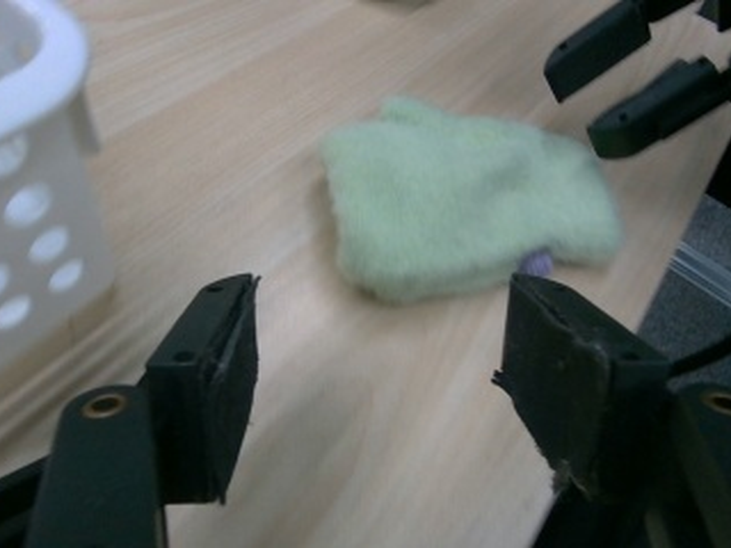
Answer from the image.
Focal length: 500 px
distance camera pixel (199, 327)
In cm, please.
7.8cm from the camera.

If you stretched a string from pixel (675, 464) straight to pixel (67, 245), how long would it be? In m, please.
0.126m or so.

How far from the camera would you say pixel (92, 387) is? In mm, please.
The camera is 130mm from pixel (92, 387).

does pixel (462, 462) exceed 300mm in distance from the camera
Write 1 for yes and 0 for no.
0

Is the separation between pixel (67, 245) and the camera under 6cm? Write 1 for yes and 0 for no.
0

